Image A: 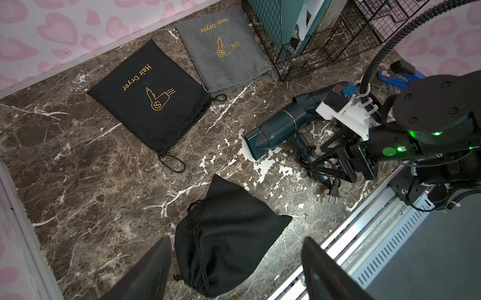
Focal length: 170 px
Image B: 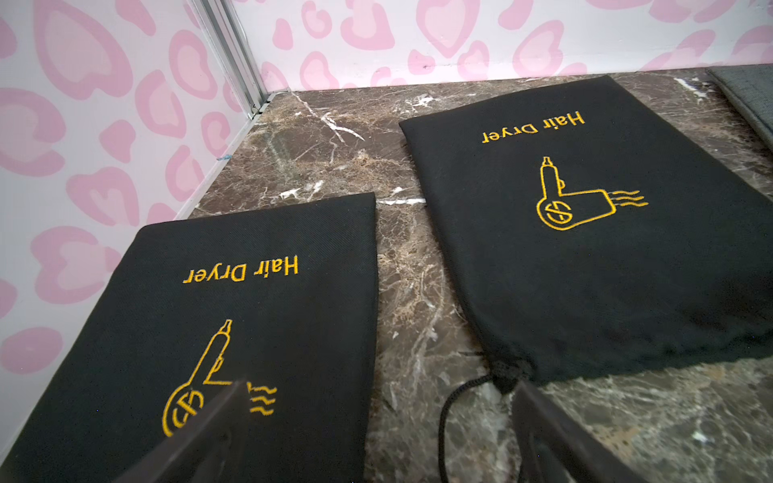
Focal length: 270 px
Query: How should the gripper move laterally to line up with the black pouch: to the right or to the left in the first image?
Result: left
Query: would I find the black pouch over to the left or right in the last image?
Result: right
